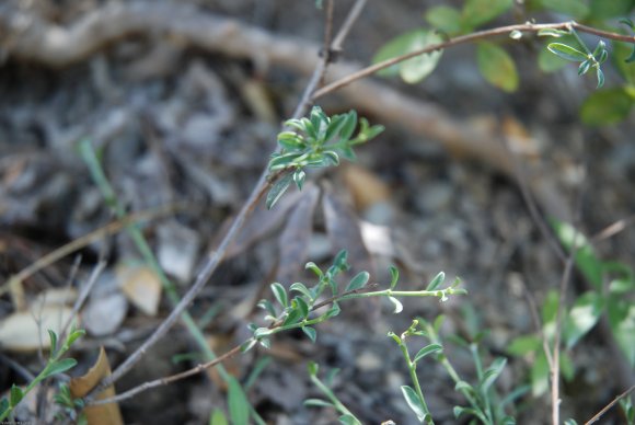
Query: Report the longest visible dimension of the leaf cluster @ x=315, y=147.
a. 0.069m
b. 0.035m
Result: b
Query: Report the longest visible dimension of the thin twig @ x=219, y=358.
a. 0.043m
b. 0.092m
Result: b
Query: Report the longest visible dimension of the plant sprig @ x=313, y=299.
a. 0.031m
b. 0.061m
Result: b
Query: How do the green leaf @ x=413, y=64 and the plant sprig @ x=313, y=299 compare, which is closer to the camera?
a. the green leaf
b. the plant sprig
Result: b
